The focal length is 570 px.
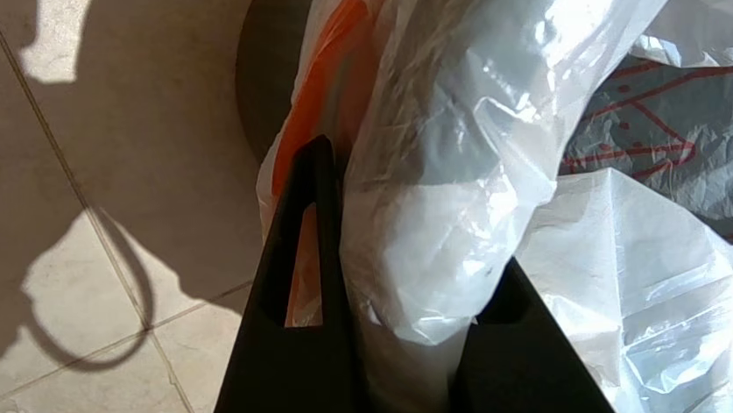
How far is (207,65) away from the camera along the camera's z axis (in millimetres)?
308

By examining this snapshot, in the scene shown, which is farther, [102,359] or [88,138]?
[102,359]

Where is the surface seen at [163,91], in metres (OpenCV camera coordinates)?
(-0.113, -0.063, 0.302)

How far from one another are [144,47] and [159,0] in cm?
2.6

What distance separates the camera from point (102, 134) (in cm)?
29.5

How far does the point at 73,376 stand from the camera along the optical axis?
1.095ft

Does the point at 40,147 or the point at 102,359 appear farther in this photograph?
the point at 102,359

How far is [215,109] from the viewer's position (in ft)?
1.044

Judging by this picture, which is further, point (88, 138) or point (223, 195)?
point (223, 195)

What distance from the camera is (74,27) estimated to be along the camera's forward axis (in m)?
0.272

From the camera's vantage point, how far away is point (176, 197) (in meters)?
0.325

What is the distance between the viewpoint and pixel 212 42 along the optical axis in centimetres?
30.5

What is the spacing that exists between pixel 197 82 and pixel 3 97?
98 millimetres

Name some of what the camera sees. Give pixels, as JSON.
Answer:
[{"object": "dark wall", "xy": [271, 74]}]

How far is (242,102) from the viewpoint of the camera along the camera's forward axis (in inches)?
12.53

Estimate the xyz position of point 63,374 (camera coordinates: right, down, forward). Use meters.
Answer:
(-0.183, 0.101, 0.331)

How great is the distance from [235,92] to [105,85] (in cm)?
7.0
